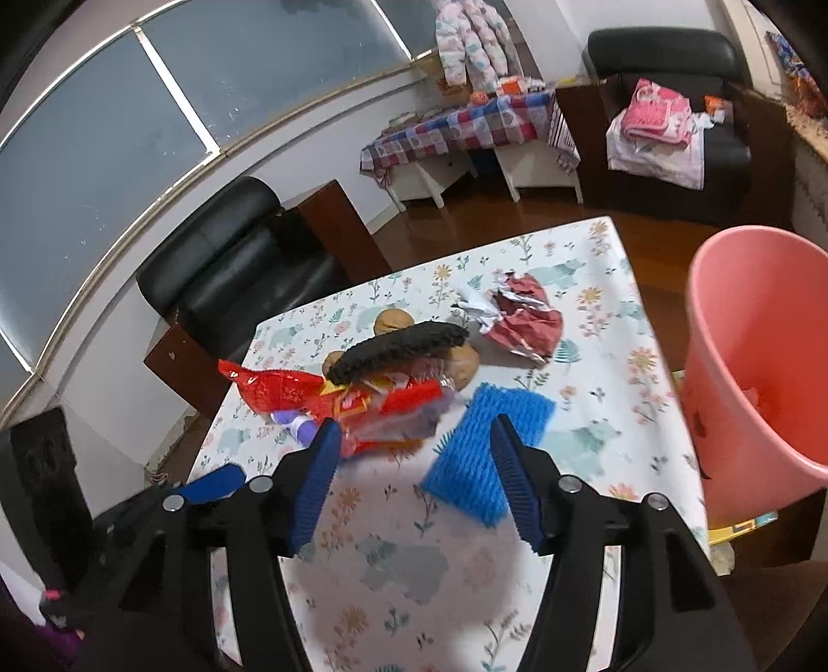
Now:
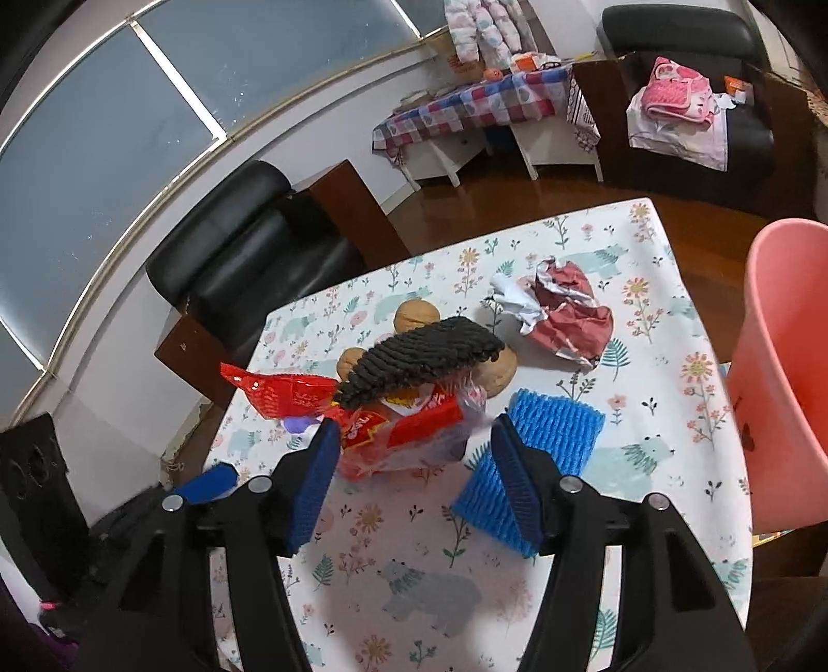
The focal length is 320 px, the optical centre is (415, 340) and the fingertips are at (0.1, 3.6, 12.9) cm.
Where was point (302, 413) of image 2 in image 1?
[290, 407]
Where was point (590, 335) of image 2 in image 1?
[542, 335]
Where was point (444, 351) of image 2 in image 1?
[417, 346]
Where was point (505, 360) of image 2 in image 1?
[468, 356]
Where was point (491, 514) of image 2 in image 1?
[457, 490]
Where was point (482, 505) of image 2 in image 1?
[448, 482]
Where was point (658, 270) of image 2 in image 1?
[610, 279]
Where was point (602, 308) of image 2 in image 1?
[553, 311]
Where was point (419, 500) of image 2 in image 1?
[393, 480]
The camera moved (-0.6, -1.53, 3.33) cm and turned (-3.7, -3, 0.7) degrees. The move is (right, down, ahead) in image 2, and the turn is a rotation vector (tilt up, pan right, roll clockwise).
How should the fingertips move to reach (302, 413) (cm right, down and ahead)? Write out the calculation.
Match in image 1: (290, 407)
Lens distortion: small
Corrected for the turn = (290, 407) rotated by (3.7, 3, -0.7) degrees = (311, 386)
Disparity in y = 386 - 413 = -27 px
Pixels from centre = 386 - 340 = 46 px
Depth = (focal length * move down - pixels from centre * move ahead) / disparity = (320 * (-1.53) - 46 * 3.33) / (-27) = (-489.6 - 153.18) / (-27) = -642.78 / (-27) = 23.8 cm
Right of the camera ≈ -9.0 cm
Down from the camera ≈ 5.8 cm
From the fingertips = (right, down, depth) - fingertips = (-9.0, 5.8, 23.8) - (0.1, 3.6, 12.9) = (-9.1, 2.2, 10.9) cm
Between the fingers? no
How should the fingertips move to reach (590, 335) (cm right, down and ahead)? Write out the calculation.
Match in image 1: (542, 335)
Lens distortion: too large to triangulate
Depth ≈ 16.6 cm
Right of the camera ≈ 10.2 cm
Down from the camera ≈ -0.3 cm
From the fingertips = (right, down, depth) - fingertips = (10.2, -0.3, 16.6) - (0.1, 3.6, 12.9) = (10.1, -3.9, 3.7) cm
Between the fingers? no
